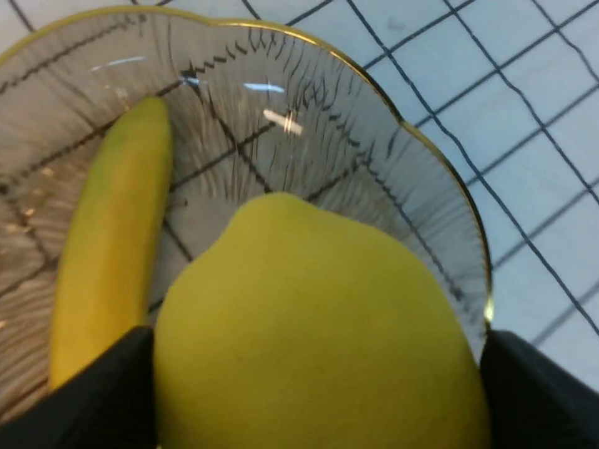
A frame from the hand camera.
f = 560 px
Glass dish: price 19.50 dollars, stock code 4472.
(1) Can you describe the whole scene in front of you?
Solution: A clear glass dish with a ribbed side and a gold rim rests on a white surface crossed by dark grid lines. A long yellow item lies in the dish, and a big, blurry yellow-green object fills the lower middle of the view. Dark, blurry shapes, probably your gripper's fingers, are on either side of that object.
(2) Figure out whether the point at pixel <314, 323> or the point at pixel <112, 231> is nearer the camera. Answer in JSON.
Solution: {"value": "point at pixel <314, 323>"}
(3) camera-to-spot at pixel <165, 115> minus camera-to-spot at pixel <403, 358> (cm)? Answer in JSON.
Solution: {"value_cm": 14.6}
(4) Estimate the distance between the camera and the spot at pixel <435, 294>. Give it in cm. Answer in JSON.
Solution: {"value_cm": 10.6}
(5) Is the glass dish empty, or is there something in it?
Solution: It isn't empty; there's a long yellow item in it.
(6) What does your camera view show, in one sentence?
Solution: A large, rounded yellow-green object sits in front of a clear, gold-rimmed glass dish that holds a long yellow item.
(7) how much further back is the spot at pixel <32, 154> compared to the spot at pixel <350, 247>
Give it in cm. Answer in JSON.
Solution: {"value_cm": 12.9}
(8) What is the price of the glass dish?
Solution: 19.50 dollars
